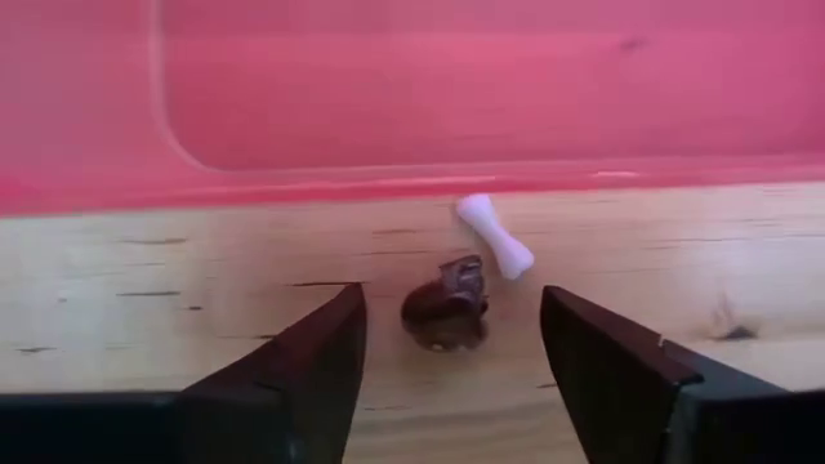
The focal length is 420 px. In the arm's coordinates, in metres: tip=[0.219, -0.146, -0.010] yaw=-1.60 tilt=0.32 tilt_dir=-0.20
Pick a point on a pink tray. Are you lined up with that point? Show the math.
Pink tray: at (184, 102)
Spot straight below the gripper: (460, 302)
Offset right in the image ≈ -0.068 m
Offset up in the image ≈ 0.050 m
Image right, in the arm's axes = (cos(yaw), sin(yaw)) = (cos(-1.60), sin(-1.60)) = (-0.029, -1.000)
Image up, in the arm's axes = (-sin(yaw), cos(yaw)) = (1.000, -0.029)
Move = offset right × image right + offset up × image up = -0.068 × (-0.029, -1.000) + 0.050 × (1.000, -0.029) = (0.052, 0.067) m
New position = tip + move = (0.219, -0.146) + (0.052, 0.067) = (0.271, -0.079) m
Length of the move = √(0.052² + 0.067²) = 0.085 m
Lined up (within 0.02 m)? 0.085 ≥ 0.02, so no
